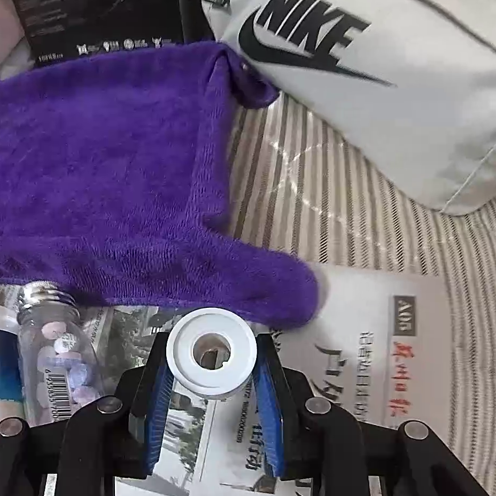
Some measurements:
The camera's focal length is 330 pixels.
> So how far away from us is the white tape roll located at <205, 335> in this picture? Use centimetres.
About 10.1 cm.
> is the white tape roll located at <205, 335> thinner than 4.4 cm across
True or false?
True.
